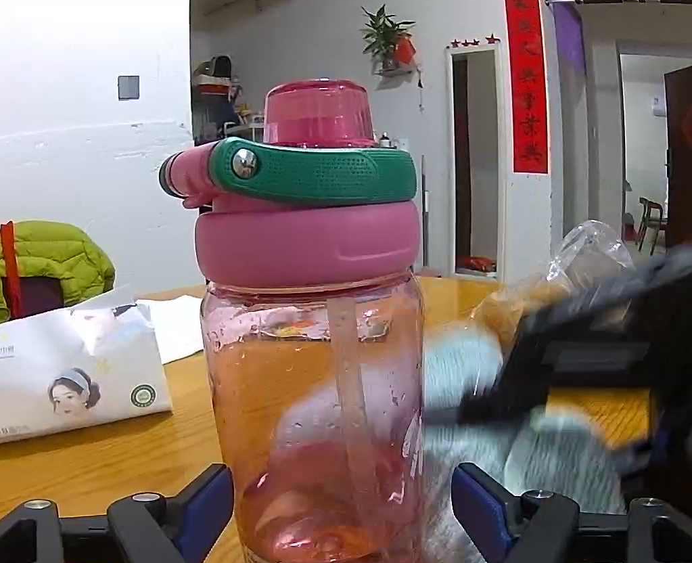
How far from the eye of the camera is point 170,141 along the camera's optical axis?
1753mm

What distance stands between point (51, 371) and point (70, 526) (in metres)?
0.265

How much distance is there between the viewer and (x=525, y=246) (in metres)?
2.660

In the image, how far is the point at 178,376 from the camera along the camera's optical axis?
0.422m

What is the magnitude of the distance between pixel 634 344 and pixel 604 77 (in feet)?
12.573

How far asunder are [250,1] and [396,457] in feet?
13.297

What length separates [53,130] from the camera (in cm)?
138.2

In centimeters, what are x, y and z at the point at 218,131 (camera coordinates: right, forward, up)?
(-98.9, 376.5, 119.8)

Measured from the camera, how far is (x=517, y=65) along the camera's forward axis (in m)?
2.495

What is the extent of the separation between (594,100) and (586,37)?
493 millimetres

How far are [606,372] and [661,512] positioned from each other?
0.291 feet

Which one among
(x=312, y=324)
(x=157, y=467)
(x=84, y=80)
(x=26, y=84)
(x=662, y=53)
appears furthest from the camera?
(x=662, y=53)

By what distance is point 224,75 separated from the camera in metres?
3.691

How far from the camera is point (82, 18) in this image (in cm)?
139.5

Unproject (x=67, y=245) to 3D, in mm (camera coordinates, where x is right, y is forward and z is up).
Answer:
(-804, 1302, 126)

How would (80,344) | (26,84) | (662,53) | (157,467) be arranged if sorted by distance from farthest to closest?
(662,53), (26,84), (80,344), (157,467)

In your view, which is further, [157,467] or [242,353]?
[157,467]

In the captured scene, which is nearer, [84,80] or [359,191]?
[359,191]

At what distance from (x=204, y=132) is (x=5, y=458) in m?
3.799

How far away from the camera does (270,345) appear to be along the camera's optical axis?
0.127 metres

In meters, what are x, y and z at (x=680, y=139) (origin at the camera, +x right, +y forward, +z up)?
(2.621, 3.249, 1.231)

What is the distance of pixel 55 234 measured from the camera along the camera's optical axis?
4.235 feet

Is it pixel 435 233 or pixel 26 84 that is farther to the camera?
pixel 435 233
